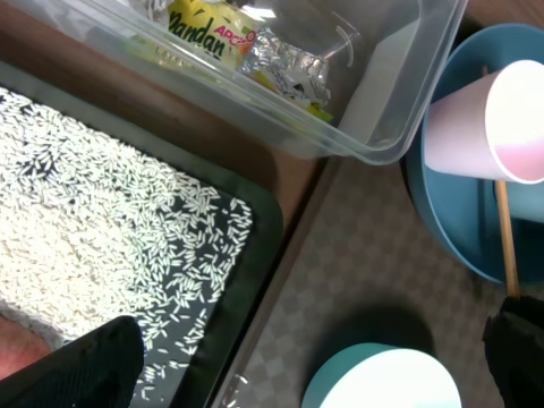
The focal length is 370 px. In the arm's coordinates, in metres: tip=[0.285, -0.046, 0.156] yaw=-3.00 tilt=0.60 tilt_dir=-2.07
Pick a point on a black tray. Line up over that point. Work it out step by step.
Black tray: at (234, 312)
Going straight down, the gripper lands at: (216, 257)
Gap right in the picture ≈ 0.011 m
Gap up in the picture ≈ -0.037 m
Picture right, in the arm's axes = (cos(yaw), sin(yaw)) = (cos(-3.00), sin(-3.00)) = (-0.990, -0.141)
Picture up, in the arm's axes = (-sin(yaw), cos(yaw)) = (0.141, -0.990)
Move = gap right × picture right + gap up × picture up = 0.011 × (-0.990, -0.141) + (-0.037) × (0.141, -0.990) = (-0.016, 0.035) m
Target = tip + move = (0.285, -0.046) + (-0.016, 0.035) = (0.269, -0.011) m
Length of the move = √((-0.016)² + 0.035²) = 0.038 m
Lined up before the move (within 0.02 m)? 0.038 ≥ 0.02, so no
